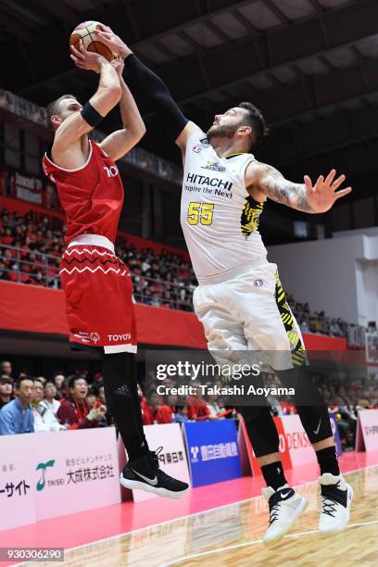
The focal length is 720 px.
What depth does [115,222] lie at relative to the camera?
14.1 feet

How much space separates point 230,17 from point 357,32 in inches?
140

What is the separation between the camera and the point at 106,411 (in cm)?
1120

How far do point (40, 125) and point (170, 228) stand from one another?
10.5 metres

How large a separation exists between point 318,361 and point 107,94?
288 centimetres

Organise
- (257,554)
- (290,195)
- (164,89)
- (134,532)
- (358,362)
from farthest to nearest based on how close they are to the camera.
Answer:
1. (358,362)
2. (134,532)
3. (257,554)
4. (164,89)
5. (290,195)

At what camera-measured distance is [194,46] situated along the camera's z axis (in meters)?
21.2

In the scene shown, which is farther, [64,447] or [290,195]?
[64,447]

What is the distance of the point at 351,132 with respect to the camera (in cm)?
2806

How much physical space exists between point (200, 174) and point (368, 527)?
4.59 metres

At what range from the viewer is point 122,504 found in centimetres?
951

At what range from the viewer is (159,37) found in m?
18.3

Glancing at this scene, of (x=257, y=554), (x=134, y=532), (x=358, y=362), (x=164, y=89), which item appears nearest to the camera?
(x=164, y=89)

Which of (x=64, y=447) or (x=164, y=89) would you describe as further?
(x=64, y=447)

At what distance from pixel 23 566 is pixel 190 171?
147 inches

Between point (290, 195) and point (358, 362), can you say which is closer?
point (290, 195)

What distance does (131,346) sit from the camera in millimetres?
4090

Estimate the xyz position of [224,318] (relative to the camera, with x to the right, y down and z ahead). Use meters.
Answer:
(0.21, 0.21, 4.29)

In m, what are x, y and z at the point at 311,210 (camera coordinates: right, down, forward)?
(0.65, -0.39, 3.82)

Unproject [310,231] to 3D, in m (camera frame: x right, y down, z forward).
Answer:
(5.95, -2.56, 35.22)

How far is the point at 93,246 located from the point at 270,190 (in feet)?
3.47

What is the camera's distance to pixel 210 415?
14.6m

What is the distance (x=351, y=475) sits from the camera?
40.6 feet
